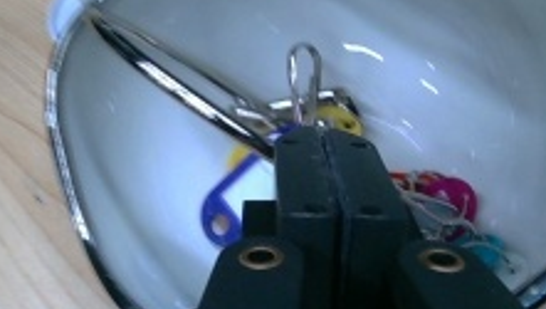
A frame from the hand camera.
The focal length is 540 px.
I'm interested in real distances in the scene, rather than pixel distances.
The straight-line distance between point column 75, row 290 and point column 364, row 65 is 13.4 cm.
Point column 307, row 201 sits 8.6 cm from the camera.
Of point column 147, row 38 and point column 421, row 278, the more remote from the camera is point column 147, row 38.
The range from the camera to point column 364, row 65 is 17.2 cm.
Comparing point column 75, row 290 with point column 497, row 297, the object at greater depth is point column 75, row 290.
